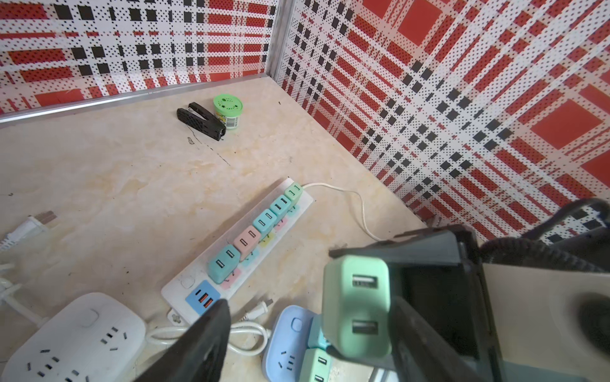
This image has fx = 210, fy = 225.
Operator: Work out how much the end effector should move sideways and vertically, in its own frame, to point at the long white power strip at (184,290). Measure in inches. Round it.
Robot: Aligning the claw with the long white power strip at (184,290) in the tool frame takes 7 inches left and 7 inches down.
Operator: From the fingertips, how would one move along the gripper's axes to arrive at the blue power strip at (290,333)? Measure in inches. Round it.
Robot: 1 inch to the left, 9 inches down and 5 inches forward to reach the blue power strip at (290,333).
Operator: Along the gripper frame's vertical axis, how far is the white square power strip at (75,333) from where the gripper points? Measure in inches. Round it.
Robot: The white square power strip at (75,333) is 6 inches down.
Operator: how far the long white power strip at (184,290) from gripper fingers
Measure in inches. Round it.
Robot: roughly 11 inches
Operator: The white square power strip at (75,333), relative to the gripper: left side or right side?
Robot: Hmm, left.
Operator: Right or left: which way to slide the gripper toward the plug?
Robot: Right, that's it.
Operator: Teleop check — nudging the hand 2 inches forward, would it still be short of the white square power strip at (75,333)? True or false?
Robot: true
